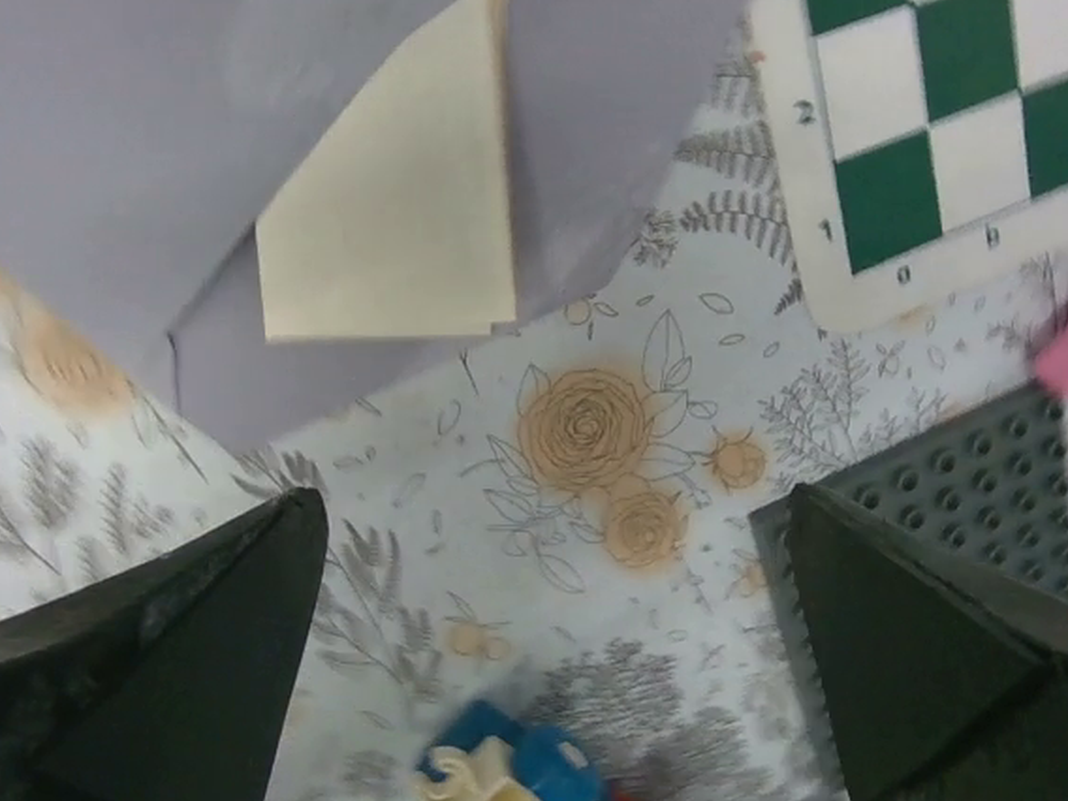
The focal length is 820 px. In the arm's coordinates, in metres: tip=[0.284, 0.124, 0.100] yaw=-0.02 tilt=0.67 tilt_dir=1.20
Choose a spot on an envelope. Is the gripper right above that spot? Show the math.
Envelope: at (94, 93)
Where the gripper would land: (470, 388)
Offset right in the picture ≈ -0.090 m
Offset up in the picture ≈ 0.079 m
Picture right, in the arm's axes = (cos(yaw), sin(yaw)) = (cos(-0.02), sin(-0.02)) = (1.000, -0.020)
Picture up, in the arm's axes = (-sin(yaw), cos(yaw)) = (0.020, 1.000)
Move = offset right × picture right + offset up × picture up = -0.090 × (1.000, -0.020) + 0.079 × (0.020, 1.000) = (-0.088, 0.081) m
Target = tip + move = (0.284, 0.124) + (-0.088, 0.081) = (0.196, 0.205) m
Length of the move = √((-0.088)² + 0.081²) = 0.120 m
Lined up (within 0.02 m)? 0.120 ≥ 0.02, so no
